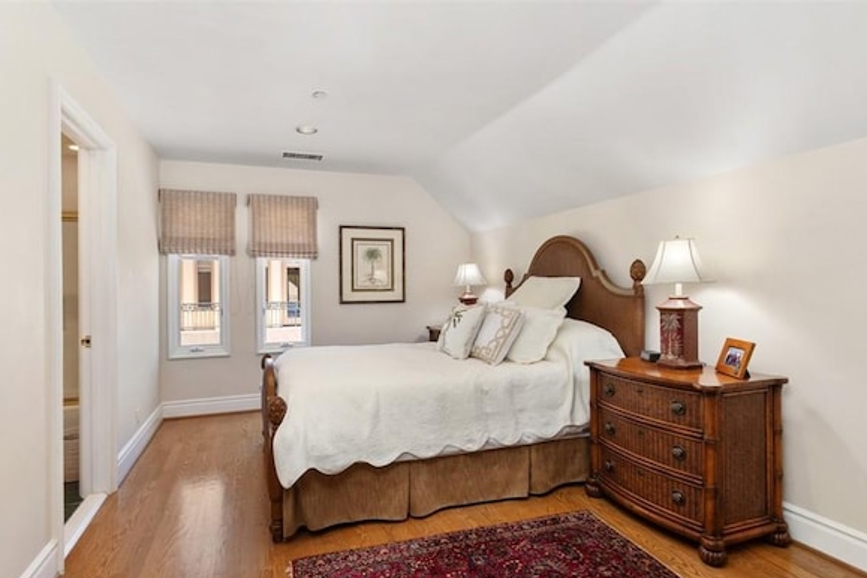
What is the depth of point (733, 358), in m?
2.35
